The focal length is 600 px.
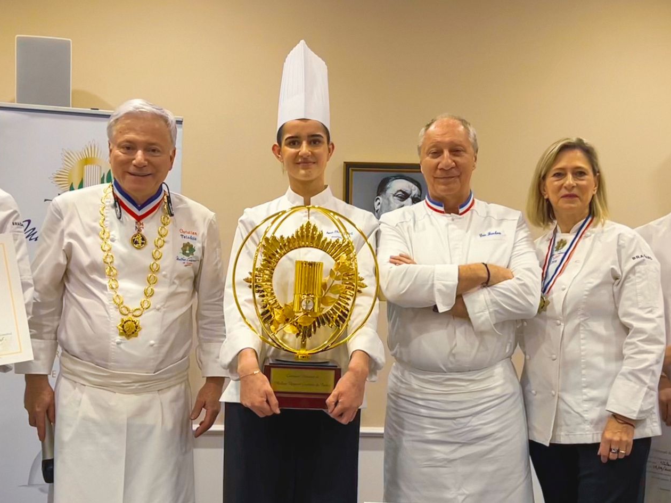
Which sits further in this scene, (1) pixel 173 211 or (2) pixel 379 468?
(2) pixel 379 468

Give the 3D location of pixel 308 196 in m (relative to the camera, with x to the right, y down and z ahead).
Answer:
(-0.08, -0.17, 1.85)

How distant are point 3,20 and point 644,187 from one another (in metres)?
3.54

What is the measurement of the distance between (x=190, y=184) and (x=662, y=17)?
109 inches

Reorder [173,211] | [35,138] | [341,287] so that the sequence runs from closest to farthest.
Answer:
[341,287]
[173,211]
[35,138]

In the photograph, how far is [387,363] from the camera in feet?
10.4

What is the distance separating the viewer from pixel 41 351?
1.83 m

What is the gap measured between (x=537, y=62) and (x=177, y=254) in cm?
239

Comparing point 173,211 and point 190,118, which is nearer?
point 173,211

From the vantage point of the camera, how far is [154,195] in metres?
1.92

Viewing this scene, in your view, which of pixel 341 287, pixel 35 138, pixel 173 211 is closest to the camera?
pixel 341 287

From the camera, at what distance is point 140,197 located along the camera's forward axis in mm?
1891

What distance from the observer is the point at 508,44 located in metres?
3.31

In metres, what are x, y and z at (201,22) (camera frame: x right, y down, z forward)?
(-0.71, -1.22, 3.20)

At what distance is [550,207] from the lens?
2152mm

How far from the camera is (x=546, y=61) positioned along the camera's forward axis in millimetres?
3320

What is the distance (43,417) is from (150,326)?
1.41ft

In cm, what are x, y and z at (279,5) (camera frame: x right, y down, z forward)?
(-30, -132, 323)

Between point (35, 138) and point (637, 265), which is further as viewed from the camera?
point (35, 138)

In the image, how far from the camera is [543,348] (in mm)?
1921

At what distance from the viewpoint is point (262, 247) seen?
1.70m

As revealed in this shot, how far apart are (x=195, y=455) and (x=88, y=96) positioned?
1.97 m

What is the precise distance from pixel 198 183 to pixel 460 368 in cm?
190
